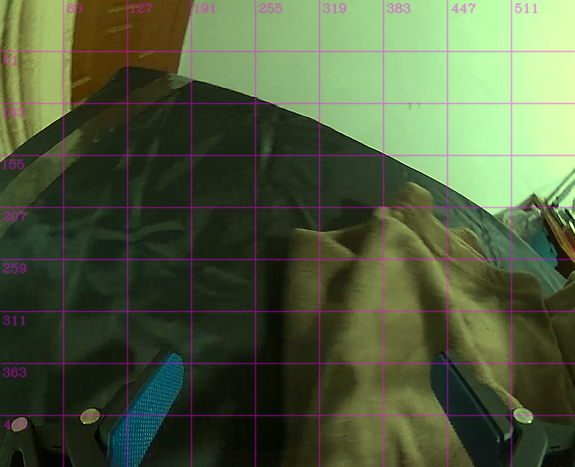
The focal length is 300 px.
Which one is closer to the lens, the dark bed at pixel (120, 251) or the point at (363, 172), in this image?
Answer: It's the dark bed at pixel (120, 251).
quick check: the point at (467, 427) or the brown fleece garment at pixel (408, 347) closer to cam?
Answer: The point at (467, 427) is closer.
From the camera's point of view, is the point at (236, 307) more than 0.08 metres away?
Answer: yes
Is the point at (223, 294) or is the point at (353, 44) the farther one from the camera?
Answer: The point at (353, 44) lies farther out.
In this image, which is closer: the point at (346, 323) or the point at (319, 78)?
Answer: It's the point at (346, 323).
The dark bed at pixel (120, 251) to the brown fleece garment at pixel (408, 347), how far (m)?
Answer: Straight line: 0.193 metres.
